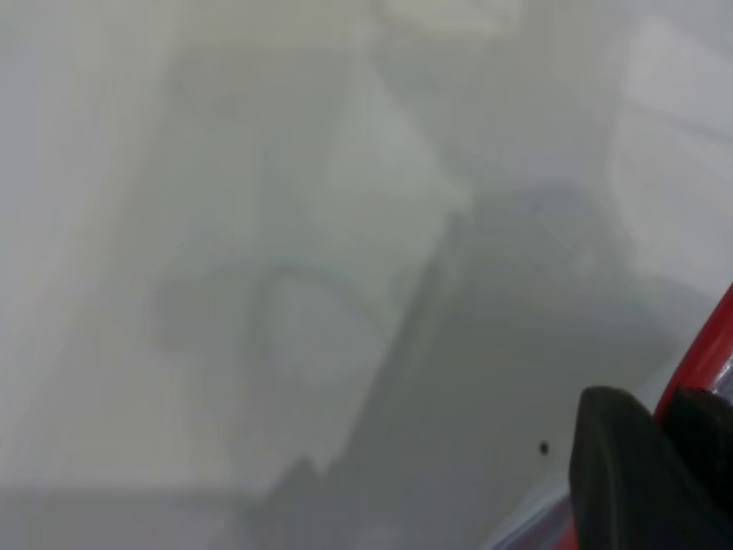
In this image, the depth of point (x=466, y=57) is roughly 29.8 cm.
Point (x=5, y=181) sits 21.6 cm from the camera.
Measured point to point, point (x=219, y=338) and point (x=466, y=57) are 16.2 cm apart.
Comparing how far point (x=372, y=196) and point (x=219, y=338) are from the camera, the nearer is point (x=219, y=338).
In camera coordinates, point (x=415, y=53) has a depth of 28.9 cm.
